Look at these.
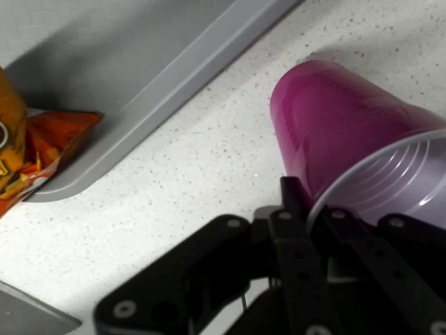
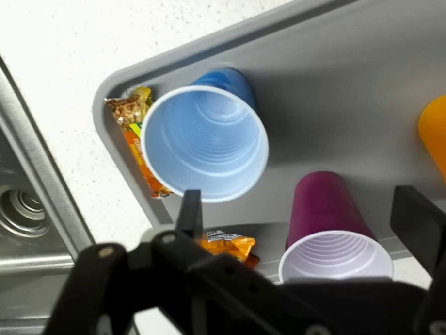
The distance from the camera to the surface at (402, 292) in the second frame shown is nine centimetres.
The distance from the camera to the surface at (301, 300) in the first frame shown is eight centimetres.
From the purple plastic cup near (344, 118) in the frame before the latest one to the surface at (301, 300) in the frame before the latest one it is nine centimetres.
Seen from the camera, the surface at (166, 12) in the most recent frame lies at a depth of thirty-two centimetres.
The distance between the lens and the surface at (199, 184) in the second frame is twenty-eight centimetres.
